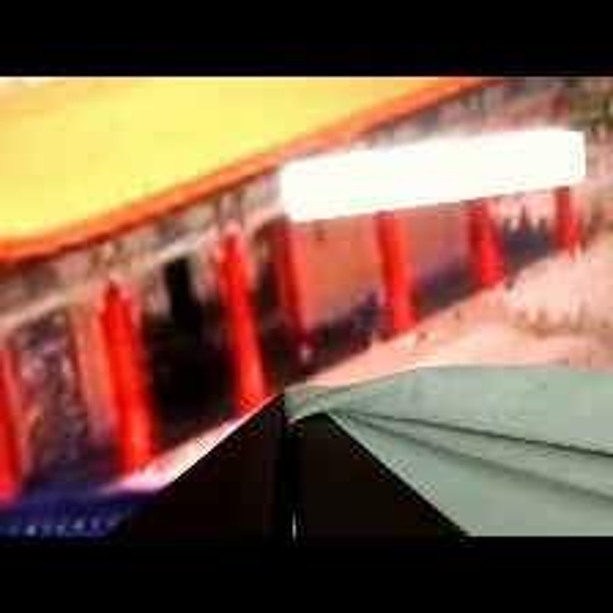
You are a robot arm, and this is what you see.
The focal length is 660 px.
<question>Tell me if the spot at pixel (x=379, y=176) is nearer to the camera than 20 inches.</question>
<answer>yes</answer>
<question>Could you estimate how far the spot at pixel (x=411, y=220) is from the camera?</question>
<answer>10.8 inches</answer>
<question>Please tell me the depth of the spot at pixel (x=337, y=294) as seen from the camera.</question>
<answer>10.7 inches</answer>
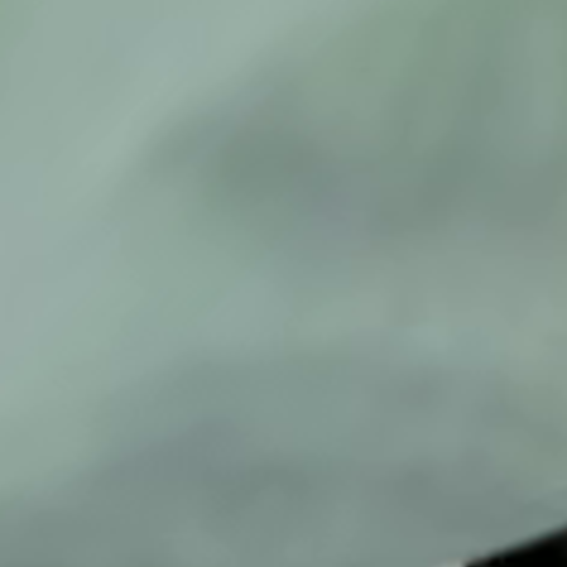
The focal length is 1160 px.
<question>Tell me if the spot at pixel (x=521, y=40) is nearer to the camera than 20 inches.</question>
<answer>yes</answer>
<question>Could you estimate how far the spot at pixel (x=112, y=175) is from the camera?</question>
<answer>7.1 inches</answer>
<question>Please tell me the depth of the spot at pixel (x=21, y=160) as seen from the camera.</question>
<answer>6.6 inches</answer>
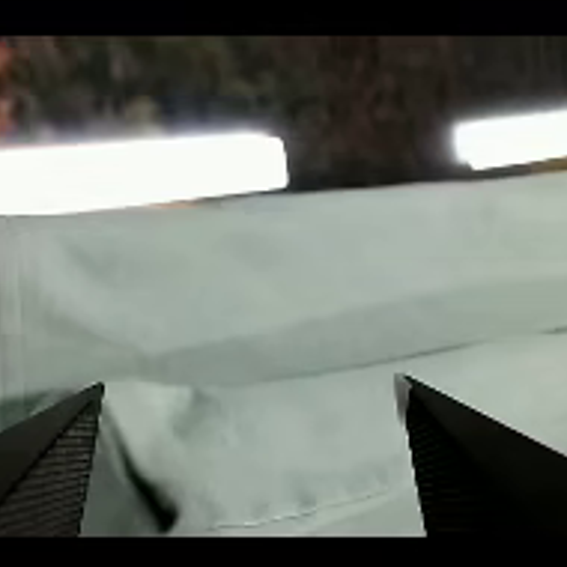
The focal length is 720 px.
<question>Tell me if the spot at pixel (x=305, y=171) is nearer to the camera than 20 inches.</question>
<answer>yes</answer>
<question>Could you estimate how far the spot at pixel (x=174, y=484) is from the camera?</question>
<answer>10.6 inches</answer>
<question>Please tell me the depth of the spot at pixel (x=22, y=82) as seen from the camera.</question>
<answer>9.5 inches</answer>
